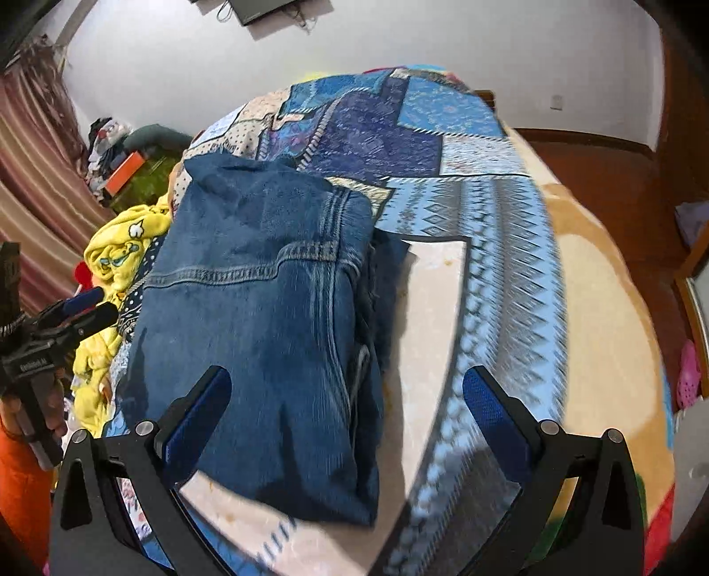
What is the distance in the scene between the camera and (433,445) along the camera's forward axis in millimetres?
146

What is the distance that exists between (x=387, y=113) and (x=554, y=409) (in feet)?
1.607

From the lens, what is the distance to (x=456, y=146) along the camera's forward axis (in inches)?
14.08

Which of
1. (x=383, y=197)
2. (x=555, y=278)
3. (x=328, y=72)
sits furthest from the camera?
(x=328, y=72)

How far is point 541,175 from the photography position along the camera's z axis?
28.4cm

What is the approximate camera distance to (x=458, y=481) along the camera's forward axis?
0.124 m

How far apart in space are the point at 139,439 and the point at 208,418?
28 millimetres

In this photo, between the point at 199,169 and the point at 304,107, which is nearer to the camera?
the point at 199,169

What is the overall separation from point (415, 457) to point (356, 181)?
1.021ft

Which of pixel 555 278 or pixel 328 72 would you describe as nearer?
pixel 555 278

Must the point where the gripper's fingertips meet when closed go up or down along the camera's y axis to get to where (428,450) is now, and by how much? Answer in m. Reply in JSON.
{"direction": "down", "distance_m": 0.062}

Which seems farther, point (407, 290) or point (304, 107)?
point (304, 107)

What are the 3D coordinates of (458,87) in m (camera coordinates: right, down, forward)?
(0.260, -0.471, 0.452)

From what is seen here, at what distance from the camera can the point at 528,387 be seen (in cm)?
13.7

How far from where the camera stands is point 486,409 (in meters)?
0.082

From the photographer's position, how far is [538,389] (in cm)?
13.4

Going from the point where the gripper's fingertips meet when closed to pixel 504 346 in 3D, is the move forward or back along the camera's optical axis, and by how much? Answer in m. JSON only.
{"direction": "forward", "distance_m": 0.031}

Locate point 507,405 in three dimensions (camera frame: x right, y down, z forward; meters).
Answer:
(0.052, 0.036, 0.071)

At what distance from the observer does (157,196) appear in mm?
1214

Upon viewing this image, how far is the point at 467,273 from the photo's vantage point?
20.4 cm

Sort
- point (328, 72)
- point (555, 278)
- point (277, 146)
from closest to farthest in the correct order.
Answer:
point (555, 278) < point (277, 146) < point (328, 72)

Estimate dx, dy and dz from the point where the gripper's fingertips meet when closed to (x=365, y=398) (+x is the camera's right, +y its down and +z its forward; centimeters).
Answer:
(1.1, 2.5, 2.2)

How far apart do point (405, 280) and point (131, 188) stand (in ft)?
5.260

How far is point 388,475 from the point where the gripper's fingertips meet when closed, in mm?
85

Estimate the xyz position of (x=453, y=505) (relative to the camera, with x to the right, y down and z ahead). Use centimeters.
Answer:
(6.4, 12.6, 11.6)

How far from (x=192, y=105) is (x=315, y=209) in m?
1.599

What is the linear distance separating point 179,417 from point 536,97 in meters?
1.649
